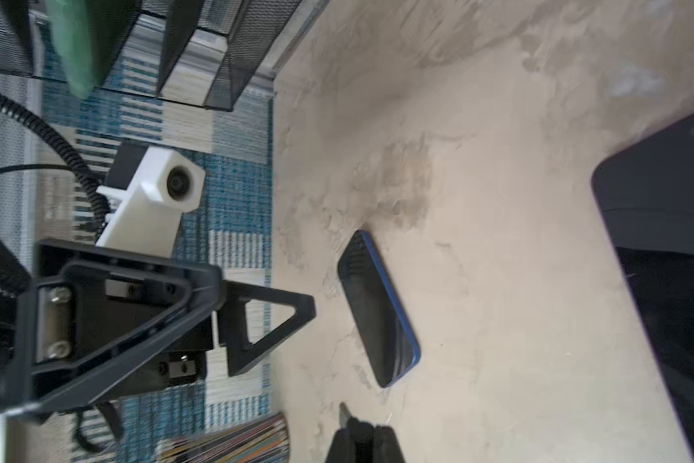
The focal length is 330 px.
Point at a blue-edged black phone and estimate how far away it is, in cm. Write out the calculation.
Pixel: (383, 326)
Opposite edges: (349, 242), (402, 374)
Apparent size = sqrt((402 - 349)^2 + (374 - 242)^2) = 142 px
Actual size: about 14.9 cm
Distance from the camera = focal length * actual size / apparent size = 330 * 14.9 / 142 = 34.6 cm
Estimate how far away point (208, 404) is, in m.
0.661
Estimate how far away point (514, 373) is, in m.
0.221
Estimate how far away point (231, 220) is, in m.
0.679
